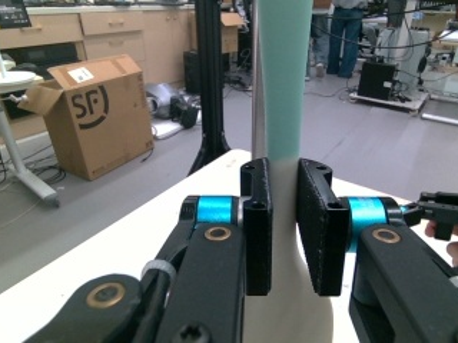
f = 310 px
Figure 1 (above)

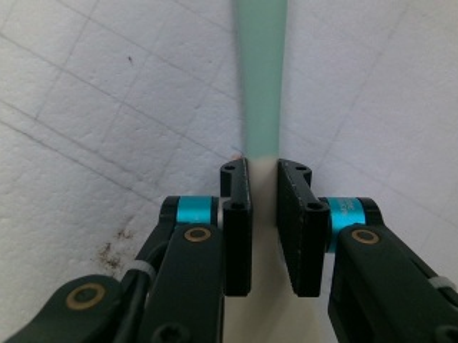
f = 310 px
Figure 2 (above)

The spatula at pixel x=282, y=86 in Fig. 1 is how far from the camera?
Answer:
Approximately 3.6 inches.
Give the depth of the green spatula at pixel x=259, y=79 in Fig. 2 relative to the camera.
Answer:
4.2 inches, roughly.
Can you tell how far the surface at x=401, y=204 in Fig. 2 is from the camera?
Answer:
Somewhere near 4.4 inches.
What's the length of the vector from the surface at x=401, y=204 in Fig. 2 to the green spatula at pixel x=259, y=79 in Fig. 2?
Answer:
2.7 inches
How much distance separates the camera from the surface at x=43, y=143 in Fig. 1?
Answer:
90.9 inches from the camera.
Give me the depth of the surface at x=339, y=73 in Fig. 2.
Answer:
4.3 inches.
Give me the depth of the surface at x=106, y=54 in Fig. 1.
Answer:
105.4 inches, roughly.
